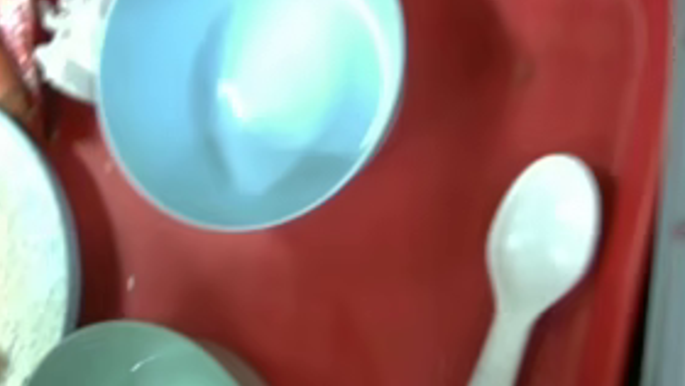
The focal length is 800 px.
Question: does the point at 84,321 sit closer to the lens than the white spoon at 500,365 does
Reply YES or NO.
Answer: NO

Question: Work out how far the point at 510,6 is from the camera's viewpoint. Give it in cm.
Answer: about 29.3 cm

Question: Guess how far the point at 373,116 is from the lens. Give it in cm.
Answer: about 30.0 cm

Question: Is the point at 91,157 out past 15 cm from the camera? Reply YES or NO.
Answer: YES

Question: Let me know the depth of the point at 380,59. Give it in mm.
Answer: about 295 mm

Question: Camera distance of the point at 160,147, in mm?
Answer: about 305 mm

